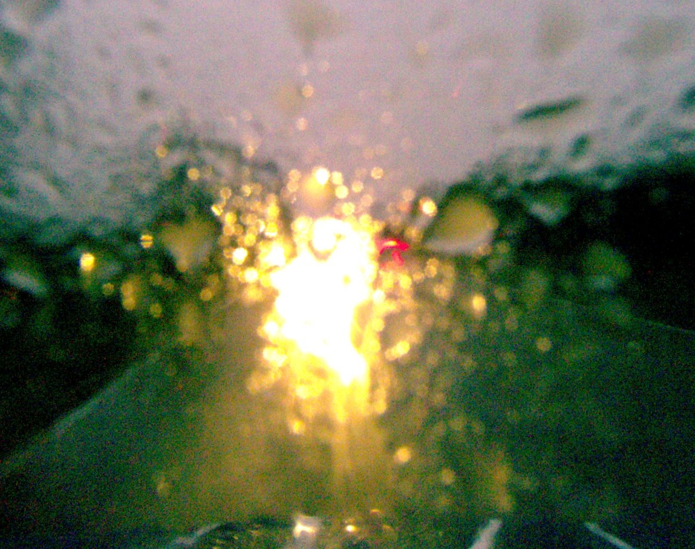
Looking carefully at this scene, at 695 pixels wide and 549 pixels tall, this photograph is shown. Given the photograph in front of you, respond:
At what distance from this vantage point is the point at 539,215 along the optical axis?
26528mm

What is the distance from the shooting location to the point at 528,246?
1055 inches

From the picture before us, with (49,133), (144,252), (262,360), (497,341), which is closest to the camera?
(262,360)

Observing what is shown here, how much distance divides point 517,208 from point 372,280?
1304 centimetres

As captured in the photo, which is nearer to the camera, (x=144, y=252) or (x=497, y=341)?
(x=497, y=341)

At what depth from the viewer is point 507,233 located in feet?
98.3

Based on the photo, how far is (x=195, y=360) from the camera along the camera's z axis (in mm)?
7790

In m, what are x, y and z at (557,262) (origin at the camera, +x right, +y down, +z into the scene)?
(8.04, -0.49, 21.98)

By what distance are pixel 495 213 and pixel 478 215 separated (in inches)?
51.8

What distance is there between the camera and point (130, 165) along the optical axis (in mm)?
25119

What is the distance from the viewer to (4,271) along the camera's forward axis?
33.4ft

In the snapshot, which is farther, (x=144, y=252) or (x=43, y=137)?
(x=144, y=252)

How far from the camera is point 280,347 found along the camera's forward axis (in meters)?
8.51

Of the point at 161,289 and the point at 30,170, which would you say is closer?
the point at 30,170

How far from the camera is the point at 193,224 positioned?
26706 mm

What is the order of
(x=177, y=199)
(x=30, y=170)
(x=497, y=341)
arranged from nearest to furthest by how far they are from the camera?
(x=497, y=341) < (x=30, y=170) < (x=177, y=199)

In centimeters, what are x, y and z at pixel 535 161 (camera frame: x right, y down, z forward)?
(1158, -711, 3487)

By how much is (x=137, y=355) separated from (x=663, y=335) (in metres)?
8.22

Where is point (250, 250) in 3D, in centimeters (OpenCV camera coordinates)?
(-812, -203, 4456)

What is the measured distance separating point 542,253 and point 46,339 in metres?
20.1

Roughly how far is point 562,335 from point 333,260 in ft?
42.5

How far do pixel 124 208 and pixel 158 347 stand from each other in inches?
734

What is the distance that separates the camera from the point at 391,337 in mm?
9230
